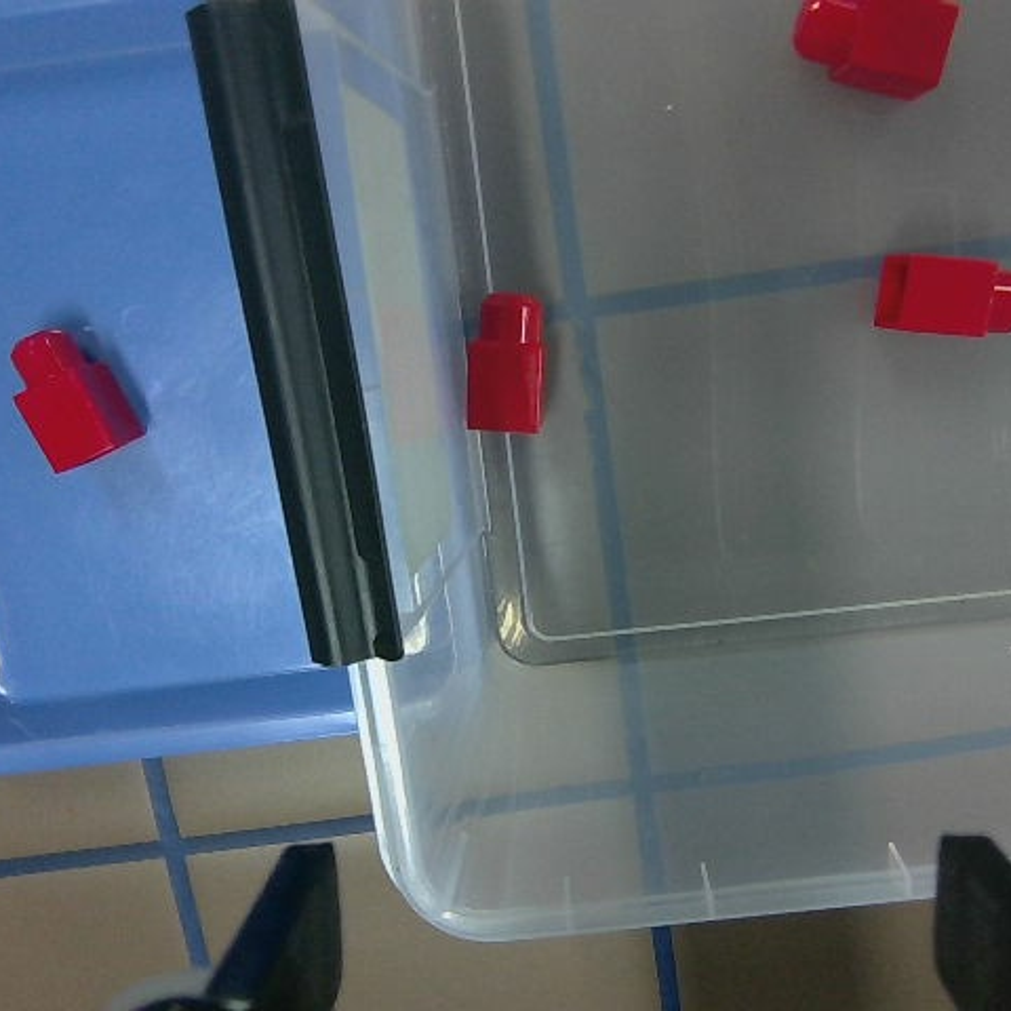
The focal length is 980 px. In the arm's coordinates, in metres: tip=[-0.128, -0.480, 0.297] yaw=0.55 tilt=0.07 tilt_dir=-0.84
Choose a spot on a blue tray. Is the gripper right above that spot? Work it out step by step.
Blue tray: pixel (102, 611)
Spot straight below the gripper: (579, 521)
Gap right in the image ≈ -0.225 m
Gap up in the image ≈ -0.039 m
Image right, in the arm's axes = (cos(yaw), sin(yaw)) = (cos(0.55), sin(0.55)) = (0.853, 0.523)
Image up, in the arm's axes = (-sin(yaw), cos(yaw)) = (-0.523, 0.853)
Move = gap right × image right + gap up × image up = -0.225 × (0.853, 0.523) + (-0.039) × (-0.523, 0.853) = (-0.172, -0.151) m
Goal = tip + move = (-0.128, -0.480) + (-0.172, -0.151) = (-0.300, -0.631) m
Distance to move = √((-0.172)² + (-0.151)²) = 0.229 m
Lined up (within 0.02 m)? 0.229 ≥ 0.02, so no
